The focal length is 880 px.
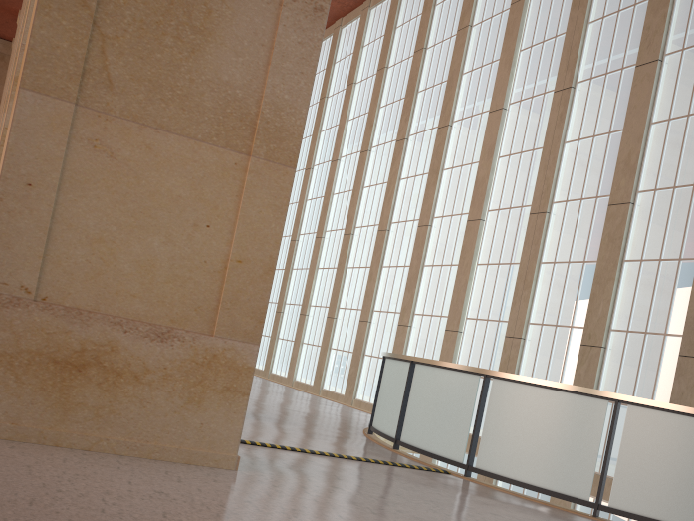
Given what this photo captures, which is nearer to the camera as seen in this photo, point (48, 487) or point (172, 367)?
point (48, 487)

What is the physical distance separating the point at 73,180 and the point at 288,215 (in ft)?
116

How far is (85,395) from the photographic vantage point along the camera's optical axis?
9304mm

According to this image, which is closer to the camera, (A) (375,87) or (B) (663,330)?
(B) (663,330)

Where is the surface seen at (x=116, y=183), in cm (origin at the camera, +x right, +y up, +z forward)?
(-243, 80, 953)

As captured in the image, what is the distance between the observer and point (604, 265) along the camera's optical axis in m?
21.3

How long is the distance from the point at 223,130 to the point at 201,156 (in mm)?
390

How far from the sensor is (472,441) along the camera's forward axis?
1375 cm

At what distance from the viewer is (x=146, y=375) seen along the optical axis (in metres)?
9.57

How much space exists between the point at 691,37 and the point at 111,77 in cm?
1565

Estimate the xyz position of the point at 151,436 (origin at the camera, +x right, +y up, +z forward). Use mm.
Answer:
(-2135, -1928, 9569)

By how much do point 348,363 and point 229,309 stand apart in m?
24.2

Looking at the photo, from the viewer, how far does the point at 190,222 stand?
9.83 m

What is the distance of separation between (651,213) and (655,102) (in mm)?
2829

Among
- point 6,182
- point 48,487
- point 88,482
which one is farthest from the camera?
point 6,182

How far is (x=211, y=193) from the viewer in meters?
9.93

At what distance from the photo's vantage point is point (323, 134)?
4252 cm

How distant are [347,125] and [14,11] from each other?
2516 cm

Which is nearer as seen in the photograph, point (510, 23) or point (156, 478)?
point (156, 478)

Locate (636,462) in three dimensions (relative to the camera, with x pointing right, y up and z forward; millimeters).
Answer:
(3959, -2753, 11736)

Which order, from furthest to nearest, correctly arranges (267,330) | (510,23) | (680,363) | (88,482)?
(267,330), (510,23), (680,363), (88,482)

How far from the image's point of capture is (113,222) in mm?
9494

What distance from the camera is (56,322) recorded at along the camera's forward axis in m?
9.22
